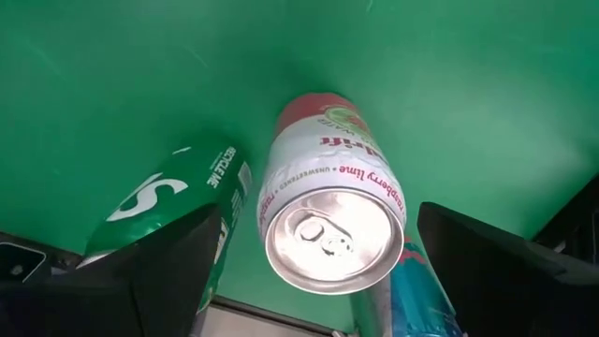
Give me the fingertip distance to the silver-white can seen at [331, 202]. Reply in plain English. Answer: 1.0 centimetres.
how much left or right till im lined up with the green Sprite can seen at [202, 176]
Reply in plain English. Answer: My estimate is 6.5 centimetres left.
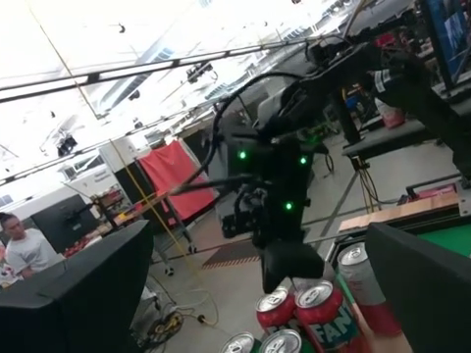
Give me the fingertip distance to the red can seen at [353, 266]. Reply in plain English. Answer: 37.7 centimetres.
